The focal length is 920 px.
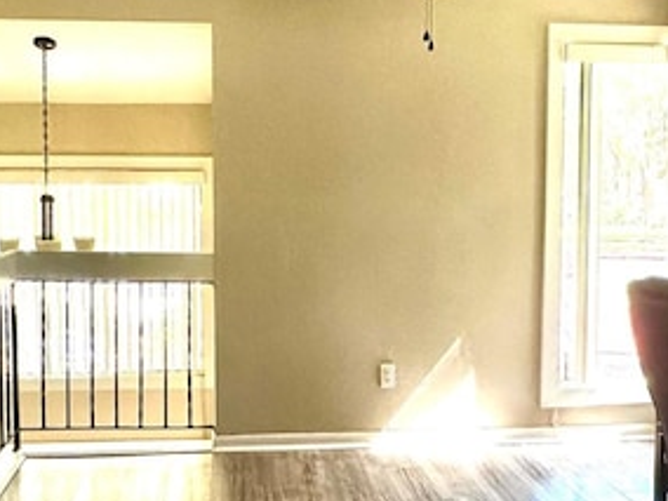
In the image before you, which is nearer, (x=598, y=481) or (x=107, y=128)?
(x=598, y=481)

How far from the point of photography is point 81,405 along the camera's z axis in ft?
21.7

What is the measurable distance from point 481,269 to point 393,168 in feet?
2.19

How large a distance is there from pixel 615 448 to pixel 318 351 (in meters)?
1.52

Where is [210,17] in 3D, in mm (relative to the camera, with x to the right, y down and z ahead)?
(-580, -1089, 4381)

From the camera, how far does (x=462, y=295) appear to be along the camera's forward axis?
15.1 feet

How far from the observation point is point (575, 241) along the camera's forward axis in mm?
4695

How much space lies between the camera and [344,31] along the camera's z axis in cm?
448

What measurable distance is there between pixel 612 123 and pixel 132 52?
2642 millimetres

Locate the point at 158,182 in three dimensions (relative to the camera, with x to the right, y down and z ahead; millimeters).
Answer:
(-1175, -453, 6205)

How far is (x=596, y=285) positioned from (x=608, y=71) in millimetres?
1079

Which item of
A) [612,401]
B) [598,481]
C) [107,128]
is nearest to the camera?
[598,481]

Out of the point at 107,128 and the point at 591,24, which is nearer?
the point at 591,24

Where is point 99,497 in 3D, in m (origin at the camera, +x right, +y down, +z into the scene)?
(-0.97, 1.02, 3.76)

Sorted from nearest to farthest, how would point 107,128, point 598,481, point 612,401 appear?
point 598,481
point 612,401
point 107,128

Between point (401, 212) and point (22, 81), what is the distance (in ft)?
8.71

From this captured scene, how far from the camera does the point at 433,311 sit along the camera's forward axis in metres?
4.58

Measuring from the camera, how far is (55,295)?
6511mm

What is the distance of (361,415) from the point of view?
4.55 meters

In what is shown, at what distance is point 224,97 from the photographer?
4.40m

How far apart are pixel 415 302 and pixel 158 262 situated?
1.28 m

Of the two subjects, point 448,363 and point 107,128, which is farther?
point 107,128

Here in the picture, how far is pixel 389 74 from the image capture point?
4512 millimetres
